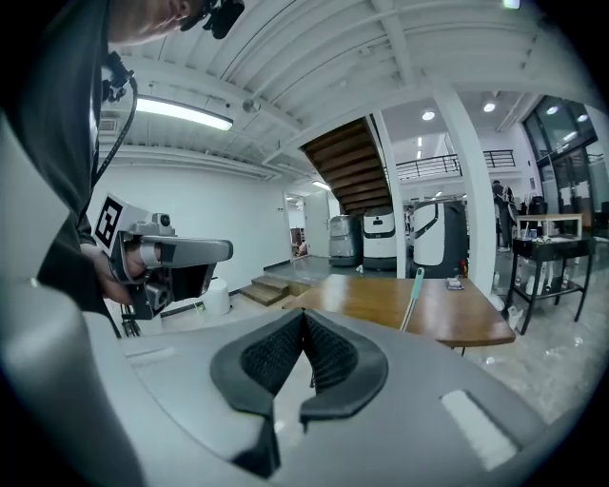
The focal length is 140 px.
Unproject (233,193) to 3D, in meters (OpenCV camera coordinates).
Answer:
(-1.501, -0.917, 2.763)

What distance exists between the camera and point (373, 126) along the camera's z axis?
6.768 ft

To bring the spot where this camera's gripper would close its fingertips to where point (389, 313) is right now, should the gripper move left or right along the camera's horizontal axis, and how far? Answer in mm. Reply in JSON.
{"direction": "right", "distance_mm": 366}

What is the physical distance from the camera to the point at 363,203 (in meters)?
3.306

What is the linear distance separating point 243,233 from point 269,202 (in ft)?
3.537

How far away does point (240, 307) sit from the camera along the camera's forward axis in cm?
211.1

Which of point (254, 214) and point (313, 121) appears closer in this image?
point (313, 121)

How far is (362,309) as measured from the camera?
594mm

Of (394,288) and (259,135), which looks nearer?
(394,288)

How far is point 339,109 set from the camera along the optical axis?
64.32 inches

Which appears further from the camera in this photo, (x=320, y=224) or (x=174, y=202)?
(x=320, y=224)

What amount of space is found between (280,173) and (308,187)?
143.4cm

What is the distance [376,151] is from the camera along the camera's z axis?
2.077 metres

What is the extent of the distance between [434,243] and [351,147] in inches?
76.78

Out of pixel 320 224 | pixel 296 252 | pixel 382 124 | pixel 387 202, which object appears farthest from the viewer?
pixel 296 252

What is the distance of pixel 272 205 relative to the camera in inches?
139.40

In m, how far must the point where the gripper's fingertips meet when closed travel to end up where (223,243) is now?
0.100

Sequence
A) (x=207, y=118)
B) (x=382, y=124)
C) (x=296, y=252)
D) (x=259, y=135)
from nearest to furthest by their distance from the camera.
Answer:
(x=207, y=118) → (x=382, y=124) → (x=259, y=135) → (x=296, y=252)

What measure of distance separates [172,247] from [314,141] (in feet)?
9.071

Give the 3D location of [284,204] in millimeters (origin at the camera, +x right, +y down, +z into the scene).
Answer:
(-577, -882, 3836)

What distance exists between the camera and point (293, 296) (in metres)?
2.414

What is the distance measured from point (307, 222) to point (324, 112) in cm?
307.3

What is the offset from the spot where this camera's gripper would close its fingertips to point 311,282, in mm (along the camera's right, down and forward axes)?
(109, 672, 2101)

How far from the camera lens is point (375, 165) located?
7.527 feet

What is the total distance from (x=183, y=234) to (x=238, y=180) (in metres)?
1.581

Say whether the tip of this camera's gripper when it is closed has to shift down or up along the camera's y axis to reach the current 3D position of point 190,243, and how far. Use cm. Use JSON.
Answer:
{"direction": "up", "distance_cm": 4.7}

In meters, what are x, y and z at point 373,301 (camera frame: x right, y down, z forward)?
(0.340, 0.323, 0.640)
